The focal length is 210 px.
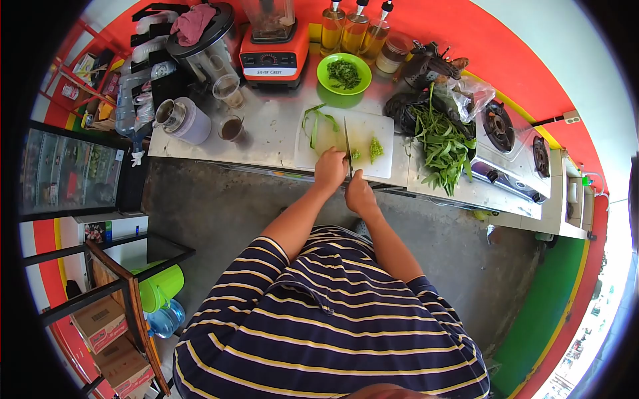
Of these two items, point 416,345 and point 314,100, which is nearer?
point 416,345

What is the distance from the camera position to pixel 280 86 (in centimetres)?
59.4

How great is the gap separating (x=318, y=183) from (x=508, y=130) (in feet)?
2.551

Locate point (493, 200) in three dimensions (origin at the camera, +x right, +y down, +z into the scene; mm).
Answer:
(689, -7, 669)

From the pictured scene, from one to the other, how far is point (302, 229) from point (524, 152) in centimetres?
93.3

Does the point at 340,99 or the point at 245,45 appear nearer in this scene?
the point at 245,45

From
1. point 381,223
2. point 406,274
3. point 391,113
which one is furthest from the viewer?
point 391,113

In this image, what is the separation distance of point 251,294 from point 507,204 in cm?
100.7

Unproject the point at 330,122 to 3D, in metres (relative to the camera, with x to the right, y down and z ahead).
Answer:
(-0.004, -0.245, 0.596)

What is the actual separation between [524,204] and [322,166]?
3.230ft

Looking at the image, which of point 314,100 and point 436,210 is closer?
point 314,100

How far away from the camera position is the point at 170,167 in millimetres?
1275

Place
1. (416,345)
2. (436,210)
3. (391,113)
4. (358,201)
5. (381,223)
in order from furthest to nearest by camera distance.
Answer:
1. (436,210)
2. (391,113)
3. (358,201)
4. (381,223)
5. (416,345)

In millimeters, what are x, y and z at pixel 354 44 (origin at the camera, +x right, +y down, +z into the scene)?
(74, -517, 519)

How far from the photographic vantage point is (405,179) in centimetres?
63.6

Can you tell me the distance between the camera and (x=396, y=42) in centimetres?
52.4

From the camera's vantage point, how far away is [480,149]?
0.545 m

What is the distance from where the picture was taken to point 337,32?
1.528ft

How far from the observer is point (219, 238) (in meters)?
1.326

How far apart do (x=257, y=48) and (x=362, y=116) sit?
1.284 feet

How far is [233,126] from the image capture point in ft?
1.701

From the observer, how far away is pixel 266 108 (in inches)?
23.44

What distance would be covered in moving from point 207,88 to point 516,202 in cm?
133.2
